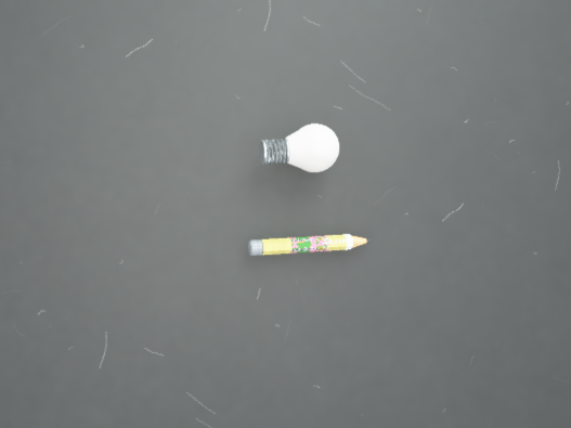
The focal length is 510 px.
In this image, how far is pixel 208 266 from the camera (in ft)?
1.143

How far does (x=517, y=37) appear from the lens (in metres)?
0.417

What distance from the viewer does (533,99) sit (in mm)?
419

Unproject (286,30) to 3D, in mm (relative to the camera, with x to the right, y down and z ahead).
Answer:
(0, -132, 367)

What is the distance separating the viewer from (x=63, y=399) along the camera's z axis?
32.2 centimetres

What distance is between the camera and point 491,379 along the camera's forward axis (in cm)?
40.3

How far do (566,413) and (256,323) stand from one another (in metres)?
0.254

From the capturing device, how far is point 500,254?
0.408 metres

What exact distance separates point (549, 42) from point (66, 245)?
397 mm

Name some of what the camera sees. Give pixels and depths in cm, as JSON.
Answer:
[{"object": "bulb", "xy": [303, 148], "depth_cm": 33.8}, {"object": "pencil", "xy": [303, 244], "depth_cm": 35.7}]

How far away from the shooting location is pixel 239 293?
35.4cm

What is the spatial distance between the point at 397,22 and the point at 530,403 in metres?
0.305

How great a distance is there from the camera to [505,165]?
1.348ft

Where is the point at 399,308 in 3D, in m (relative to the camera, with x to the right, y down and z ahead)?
(0.081, 0.069, 0.385)

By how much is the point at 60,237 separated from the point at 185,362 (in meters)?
0.118
